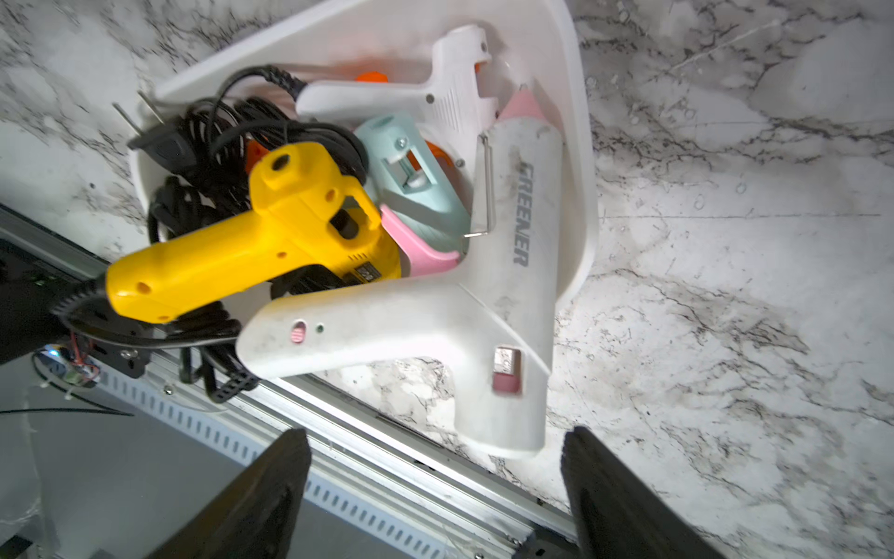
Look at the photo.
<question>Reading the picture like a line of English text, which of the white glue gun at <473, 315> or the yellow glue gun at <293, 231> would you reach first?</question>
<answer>the yellow glue gun</answer>
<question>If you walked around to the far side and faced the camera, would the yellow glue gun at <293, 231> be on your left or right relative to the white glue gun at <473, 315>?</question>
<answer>right</answer>
